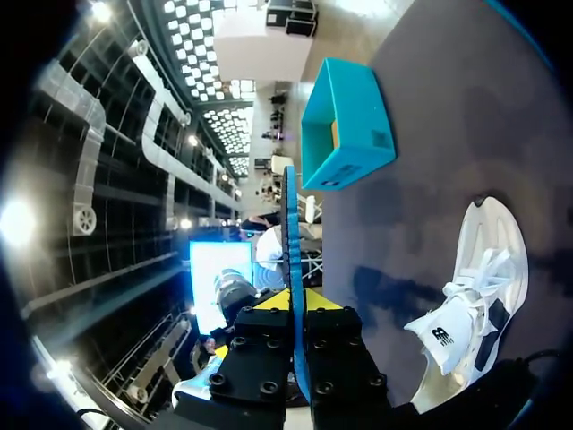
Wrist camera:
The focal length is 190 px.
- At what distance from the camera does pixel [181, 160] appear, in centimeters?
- That's 626 cm.
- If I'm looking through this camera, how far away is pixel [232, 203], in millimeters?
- Pixel [232, 203] sits about 7721 mm away.
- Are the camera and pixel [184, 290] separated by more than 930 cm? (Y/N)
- N
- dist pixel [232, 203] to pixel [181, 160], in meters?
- Straight line: 2.92 m.
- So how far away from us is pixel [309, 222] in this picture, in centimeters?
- Depth: 266 cm.
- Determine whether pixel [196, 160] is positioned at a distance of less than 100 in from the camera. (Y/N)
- N
